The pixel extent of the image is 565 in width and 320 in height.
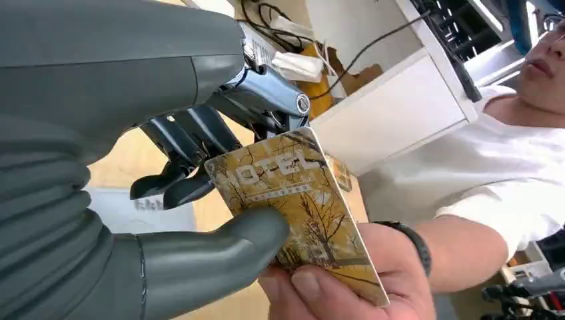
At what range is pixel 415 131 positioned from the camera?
0.558 meters

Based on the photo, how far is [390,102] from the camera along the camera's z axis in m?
0.490

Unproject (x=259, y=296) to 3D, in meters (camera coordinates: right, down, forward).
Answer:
(-0.023, 0.141, 0.302)

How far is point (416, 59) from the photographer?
42.5 centimetres

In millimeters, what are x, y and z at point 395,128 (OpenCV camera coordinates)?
(215, -63, 545)

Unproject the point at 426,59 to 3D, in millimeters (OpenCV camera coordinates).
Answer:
(211, -151, 421)

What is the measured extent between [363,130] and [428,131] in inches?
5.32

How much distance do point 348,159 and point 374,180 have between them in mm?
157

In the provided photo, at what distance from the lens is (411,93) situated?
0.476m

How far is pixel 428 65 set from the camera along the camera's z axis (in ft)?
1.412

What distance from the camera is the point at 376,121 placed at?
0.527 metres

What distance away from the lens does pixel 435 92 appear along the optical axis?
18.80 inches

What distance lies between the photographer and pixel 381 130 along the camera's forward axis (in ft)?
1.794

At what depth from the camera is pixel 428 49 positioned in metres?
0.412
